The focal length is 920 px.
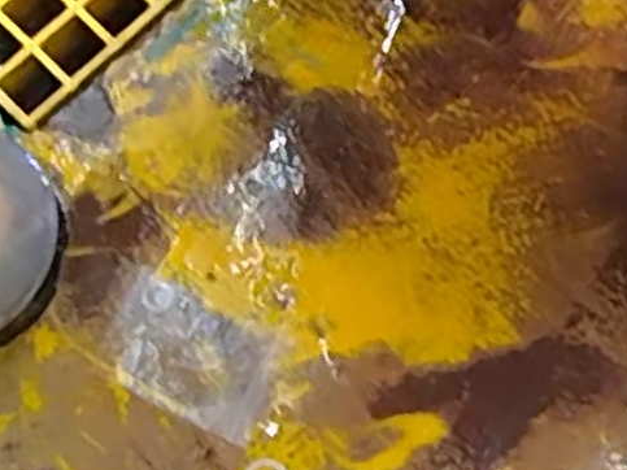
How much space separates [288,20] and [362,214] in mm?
137

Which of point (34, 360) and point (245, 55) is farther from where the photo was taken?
point (245, 55)

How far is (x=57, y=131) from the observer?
1.848ft

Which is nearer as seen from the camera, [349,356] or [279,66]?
[349,356]

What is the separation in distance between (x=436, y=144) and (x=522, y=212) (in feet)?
0.21

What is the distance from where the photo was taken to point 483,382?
51.0 centimetres

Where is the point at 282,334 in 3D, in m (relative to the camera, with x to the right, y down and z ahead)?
(-0.018, 0.056, 0.516)

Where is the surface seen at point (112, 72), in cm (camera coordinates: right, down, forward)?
(-12.6, -10.2, 57.4)

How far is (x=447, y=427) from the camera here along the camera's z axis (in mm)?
503

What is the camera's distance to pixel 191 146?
0.55 meters

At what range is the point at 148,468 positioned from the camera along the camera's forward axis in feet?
1.64

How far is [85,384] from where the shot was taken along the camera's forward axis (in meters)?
0.51

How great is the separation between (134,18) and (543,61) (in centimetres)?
25.7

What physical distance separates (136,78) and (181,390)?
0.20m

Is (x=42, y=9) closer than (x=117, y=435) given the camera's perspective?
No

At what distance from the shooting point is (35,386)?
0.51 metres

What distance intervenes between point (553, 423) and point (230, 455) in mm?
177

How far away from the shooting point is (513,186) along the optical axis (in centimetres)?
54.1

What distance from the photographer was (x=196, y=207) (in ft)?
1.77

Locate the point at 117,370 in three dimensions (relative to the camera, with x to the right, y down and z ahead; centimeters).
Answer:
(-11.1, 7.7, 51.5)

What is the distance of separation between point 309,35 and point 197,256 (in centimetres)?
15.8
